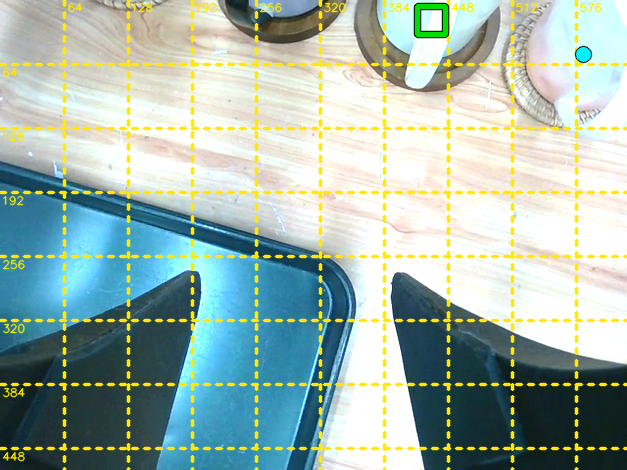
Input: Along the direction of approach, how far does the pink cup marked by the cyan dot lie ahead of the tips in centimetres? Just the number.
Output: 15.1
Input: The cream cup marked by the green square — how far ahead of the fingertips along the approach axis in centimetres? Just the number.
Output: 14.5
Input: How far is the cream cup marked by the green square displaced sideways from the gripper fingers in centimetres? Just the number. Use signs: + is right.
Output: 7.4
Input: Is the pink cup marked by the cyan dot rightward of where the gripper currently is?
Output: yes
